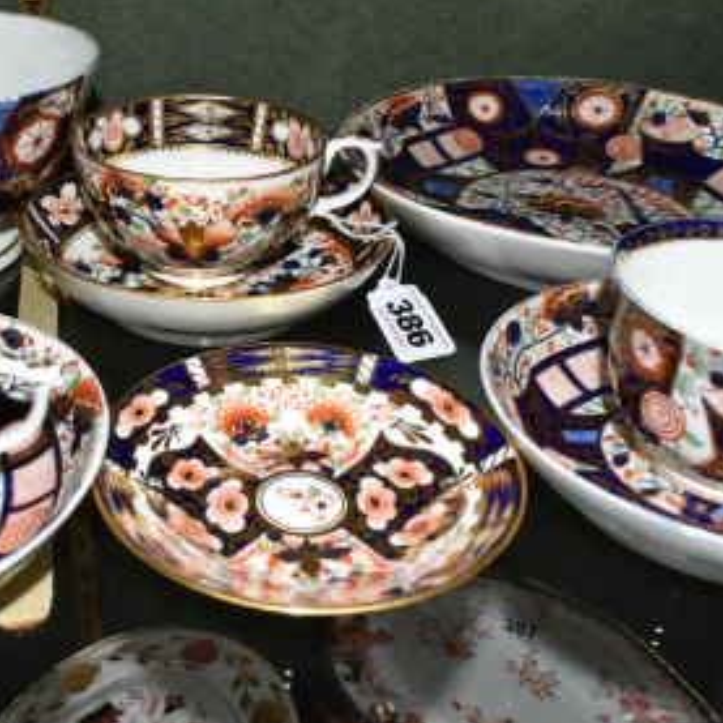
**Give an estimate of the distance between the saucer at (309,481) and the numbered paper tag at (408,322).
A. 6.0 centimeters B. 3.8 centimeters C. 9.6 centimeters**
C

**What is the length of the teacup at (207,181) at its widest or tallest, whichever is longer?
A. 17.6 centimeters B. 6.3 centimeters C. 29.5 centimeters D. 10.5 centimeters**
D

**How wide is the numbered paper tag where the fingers would close on it?
A. 2.1 centimeters B. 4.0 centimeters**
A

**I'd like the real length of the numbered paper tag, please.
A. 3.5 centimeters B. 5.6 centimeters**
A

